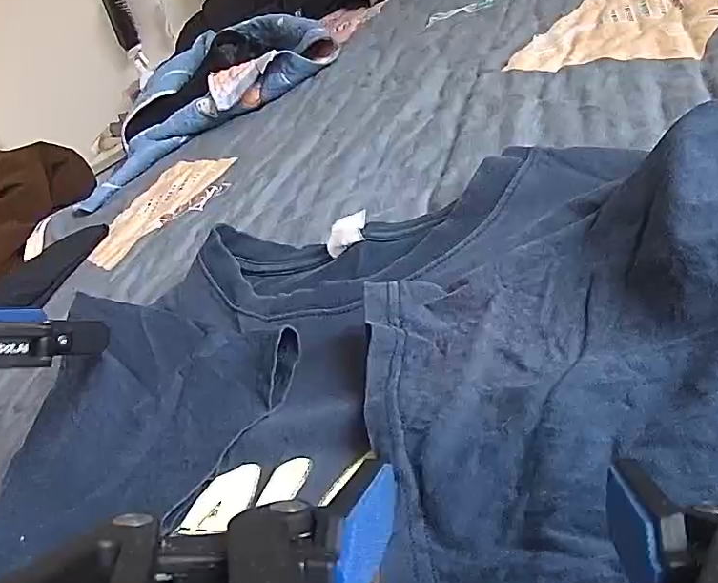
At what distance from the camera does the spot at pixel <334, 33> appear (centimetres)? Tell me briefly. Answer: Somewhere near 108.7 cm.
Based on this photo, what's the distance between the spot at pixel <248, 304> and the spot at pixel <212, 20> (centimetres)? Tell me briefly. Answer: Roughly 109.2 cm in a straight line.
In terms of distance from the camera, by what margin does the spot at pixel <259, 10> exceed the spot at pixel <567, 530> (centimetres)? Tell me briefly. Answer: It's 107.0 cm farther away.
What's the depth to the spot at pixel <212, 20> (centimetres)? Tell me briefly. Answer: I'd estimate 132.6 cm.
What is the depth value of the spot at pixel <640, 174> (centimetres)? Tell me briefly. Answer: About 27.6 cm from the camera.
